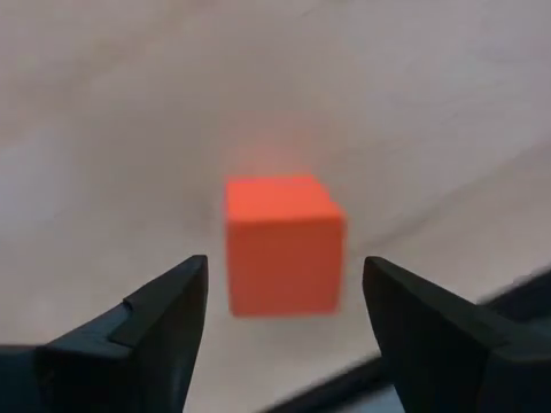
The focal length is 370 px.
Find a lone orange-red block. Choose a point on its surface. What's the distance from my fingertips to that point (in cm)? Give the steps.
Where the fingertips would meet: pixel (293, 275), depth ≈ 11.0 cm
Lone orange-red block: pixel (281, 243), depth ≈ 9.1 cm
Forward = object depth − fingertip depth = 9.1 − 11.0 = -1.9 cm
Right of the fingertips ≈ -0.4 cm
Down from the fingertips ≈ -1.1 cm
Straight-line distance = √(forward² + right² + down²) = √((-1.9)² + (-0.4)² + (-1.1)²) = 2.2 cm
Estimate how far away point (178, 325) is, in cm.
7.6
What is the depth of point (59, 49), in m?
0.100
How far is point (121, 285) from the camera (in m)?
0.133
